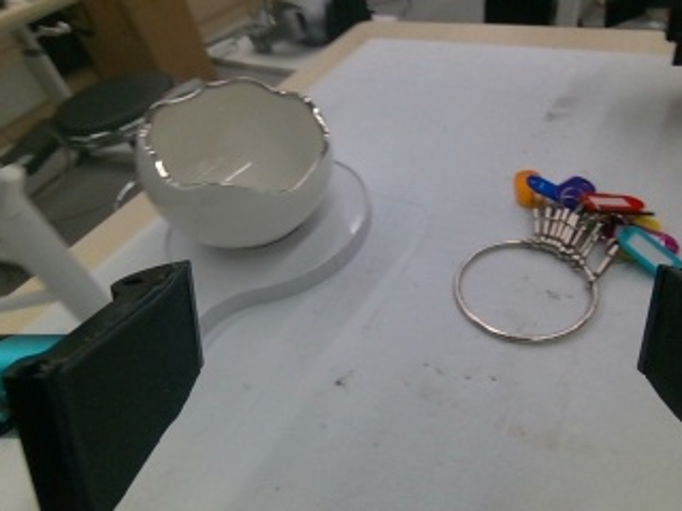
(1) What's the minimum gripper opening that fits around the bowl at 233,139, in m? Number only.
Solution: 0.13
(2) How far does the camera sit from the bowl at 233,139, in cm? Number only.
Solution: 37
